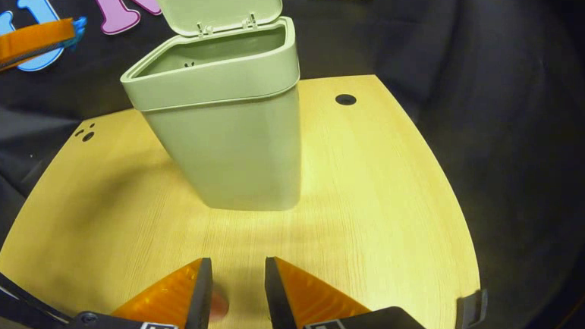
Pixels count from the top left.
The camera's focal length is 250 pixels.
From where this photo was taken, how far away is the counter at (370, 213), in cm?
35.1 cm
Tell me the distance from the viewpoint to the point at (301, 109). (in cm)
56.0 cm
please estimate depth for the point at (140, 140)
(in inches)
21.9 in
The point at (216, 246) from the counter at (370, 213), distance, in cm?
23.5 cm
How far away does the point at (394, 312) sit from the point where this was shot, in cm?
7.6 cm
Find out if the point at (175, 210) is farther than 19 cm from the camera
yes
